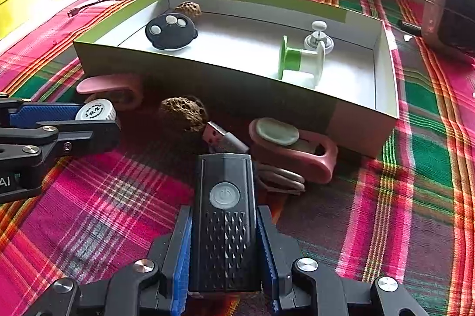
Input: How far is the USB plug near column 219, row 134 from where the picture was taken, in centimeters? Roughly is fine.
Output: The z-distance from the camera to the USB plug near column 219, row 134 is 14 centimeters.
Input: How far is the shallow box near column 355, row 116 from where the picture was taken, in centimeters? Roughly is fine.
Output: The z-distance from the camera to the shallow box near column 355, row 116 is 13 centimeters.
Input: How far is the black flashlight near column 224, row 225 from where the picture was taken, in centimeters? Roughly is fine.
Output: The z-distance from the camera to the black flashlight near column 224, row 225 is 10 centimeters.
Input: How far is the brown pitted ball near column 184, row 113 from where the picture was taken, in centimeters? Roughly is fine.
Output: The z-distance from the camera to the brown pitted ball near column 184, row 113 is 14 centimeters.
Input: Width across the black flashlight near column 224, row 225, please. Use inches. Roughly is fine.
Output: From the image, the width of the black flashlight near column 224, row 225 is estimated at 1 inch.
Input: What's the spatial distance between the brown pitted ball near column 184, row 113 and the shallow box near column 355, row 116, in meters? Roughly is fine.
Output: As the crow flies, the brown pitted ball near column 184, row 113 to the shallow box near column 355, row 116 is 0.09 meters.
